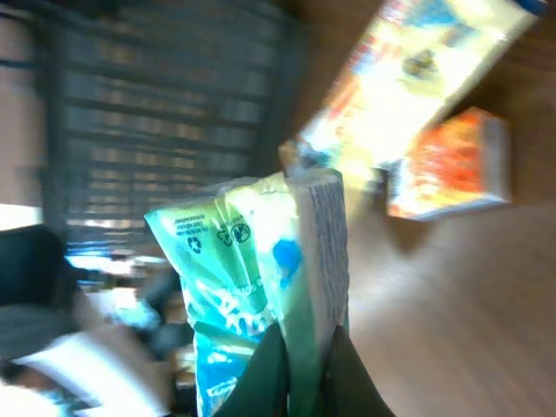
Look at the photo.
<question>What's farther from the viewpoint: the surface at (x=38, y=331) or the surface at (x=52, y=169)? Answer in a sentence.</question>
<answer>The surface at (x=52, y=169) is deeper.</answer>
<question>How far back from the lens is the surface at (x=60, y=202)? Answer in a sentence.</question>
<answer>It's about 19.8 inches away.</answer>
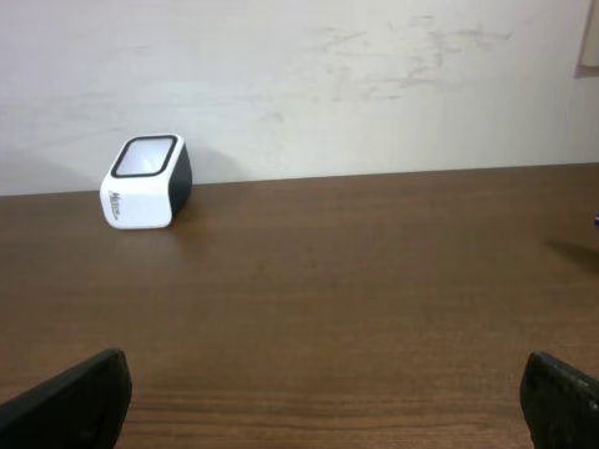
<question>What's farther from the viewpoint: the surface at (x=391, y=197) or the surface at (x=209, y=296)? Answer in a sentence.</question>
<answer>The surface at (x=391, y=197) is deeper.</answer>
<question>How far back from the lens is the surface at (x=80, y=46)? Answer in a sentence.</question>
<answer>It's about 22.7 inches away.</answer>
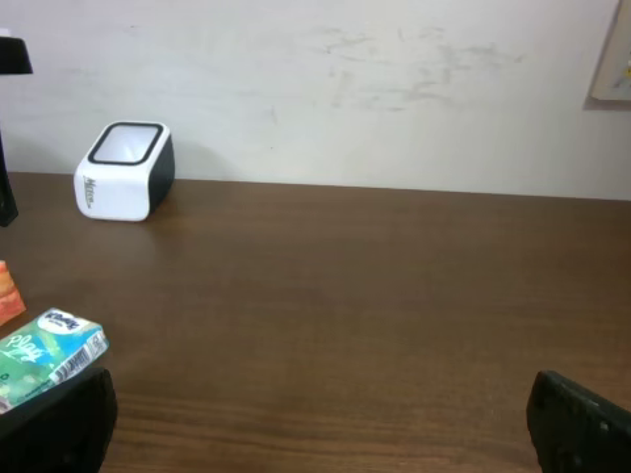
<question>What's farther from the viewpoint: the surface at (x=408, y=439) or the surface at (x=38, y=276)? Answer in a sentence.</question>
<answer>The surface at (x=38, y=276) is deeper.</answer>
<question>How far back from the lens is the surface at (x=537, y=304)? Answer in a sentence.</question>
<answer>It's about 15.7 inches away.</answer>
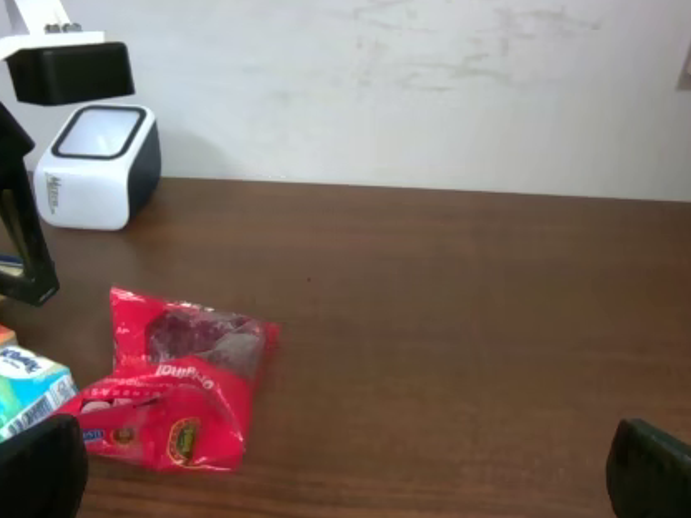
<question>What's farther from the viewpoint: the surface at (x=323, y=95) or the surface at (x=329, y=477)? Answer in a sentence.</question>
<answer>The surface at (x=323, y=95) is deeper.</answer>
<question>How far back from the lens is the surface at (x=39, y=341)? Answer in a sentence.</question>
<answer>It's about 14.6 inches away.</answer>
